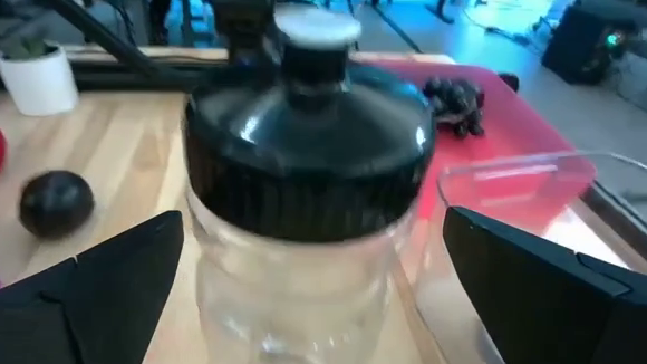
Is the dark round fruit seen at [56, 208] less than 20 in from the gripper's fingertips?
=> yes
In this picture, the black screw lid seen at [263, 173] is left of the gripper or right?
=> The black screw lid seen at [263, 173]? left.
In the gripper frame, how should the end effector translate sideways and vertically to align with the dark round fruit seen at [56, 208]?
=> Move 7.8 in to the left and 3.1 in down.
